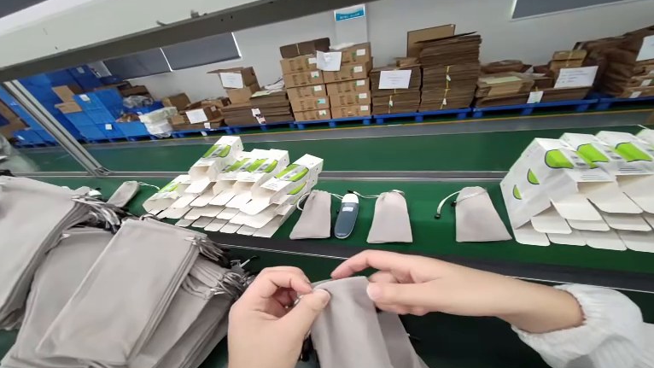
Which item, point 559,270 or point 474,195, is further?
point 474,195

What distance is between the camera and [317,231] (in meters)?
0.523

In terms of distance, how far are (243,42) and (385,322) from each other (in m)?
5.575

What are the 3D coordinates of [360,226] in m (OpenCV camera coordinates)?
(0.067, 0.117, 0.550)

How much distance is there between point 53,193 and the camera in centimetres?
29.1

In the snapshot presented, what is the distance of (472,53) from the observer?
2.756 metres

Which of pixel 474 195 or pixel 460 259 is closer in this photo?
pixel 460 259

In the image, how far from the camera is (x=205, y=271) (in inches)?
12.66

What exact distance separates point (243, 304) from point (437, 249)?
37.1cm

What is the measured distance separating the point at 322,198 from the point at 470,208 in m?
0.299

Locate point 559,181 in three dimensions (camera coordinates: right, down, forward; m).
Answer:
(0.362, -0.001, 0.452)

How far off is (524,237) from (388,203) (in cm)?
24.5

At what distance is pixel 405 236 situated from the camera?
482mm

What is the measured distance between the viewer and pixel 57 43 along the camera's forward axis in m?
0.349

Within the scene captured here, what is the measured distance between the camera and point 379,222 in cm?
53.2

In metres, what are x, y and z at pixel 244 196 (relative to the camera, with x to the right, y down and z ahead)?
(-0.182, 0.037, 0.581)

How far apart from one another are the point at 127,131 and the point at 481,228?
5790 mm

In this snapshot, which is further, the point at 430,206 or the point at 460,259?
the point at 430,206

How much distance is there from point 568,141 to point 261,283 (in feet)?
2.047

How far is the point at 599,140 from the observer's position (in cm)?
52.5

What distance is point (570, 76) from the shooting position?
2907 millimetres
